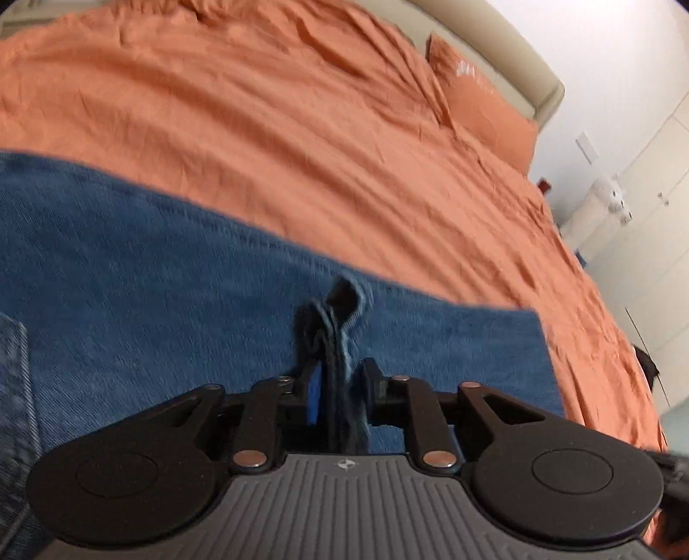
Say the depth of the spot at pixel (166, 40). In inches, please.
13.1
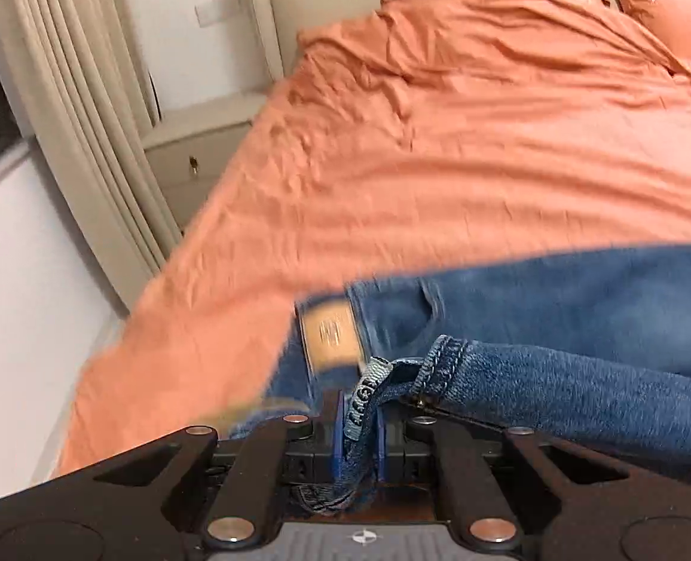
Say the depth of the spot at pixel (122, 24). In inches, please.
49.3
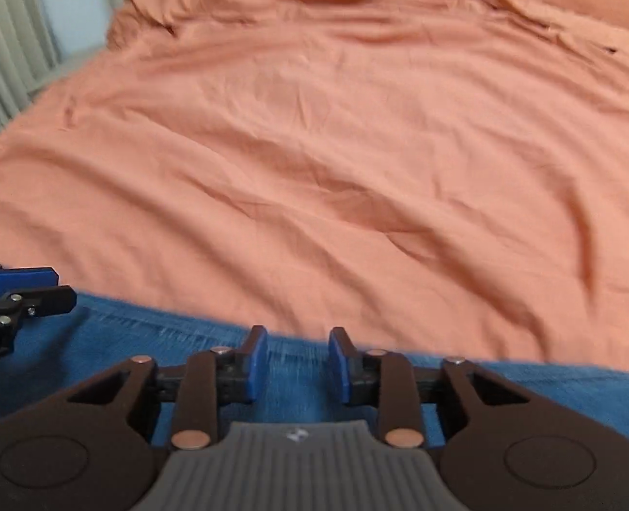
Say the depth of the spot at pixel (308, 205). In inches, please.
9.6
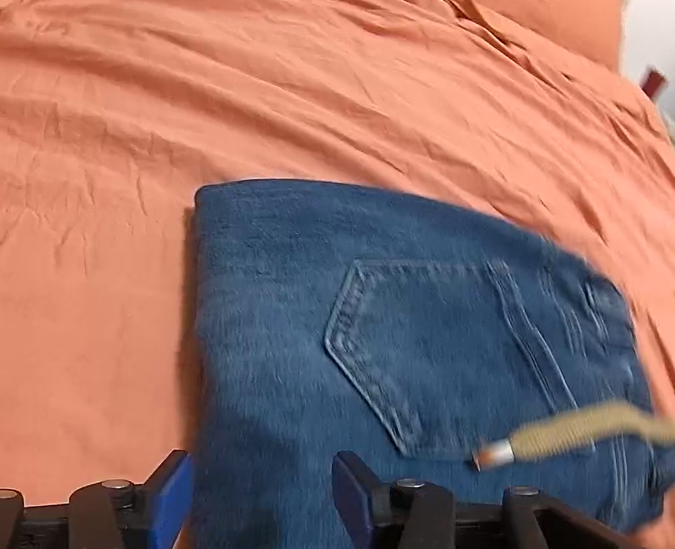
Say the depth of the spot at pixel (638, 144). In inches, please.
31.9
